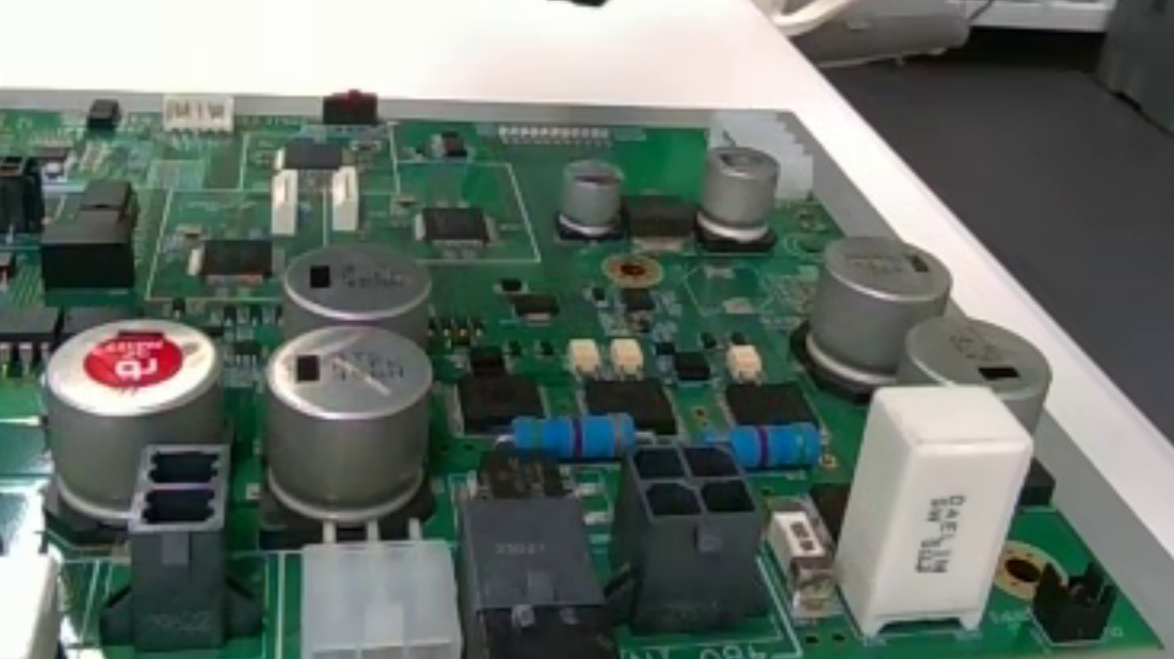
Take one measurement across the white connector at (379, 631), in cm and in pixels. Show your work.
Real size ≈ 1.4 cm
Opposite edges: (302, 634), (458, 628)
Apparent size = √((458 - 302)² + (634 - 628)²) = 156 px
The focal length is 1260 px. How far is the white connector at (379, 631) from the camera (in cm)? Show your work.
Depth = focal length × real size / apparent size = 1260 × 1.4 / 156 = 11.3 cm
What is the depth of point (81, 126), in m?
0.224
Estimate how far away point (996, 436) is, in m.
0.123
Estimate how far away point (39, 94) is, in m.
0.234
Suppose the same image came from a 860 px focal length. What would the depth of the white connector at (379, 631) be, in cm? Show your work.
Depth = focal length × real size / apparent size = 860 × 1.4 / 156 = 7.7 cm
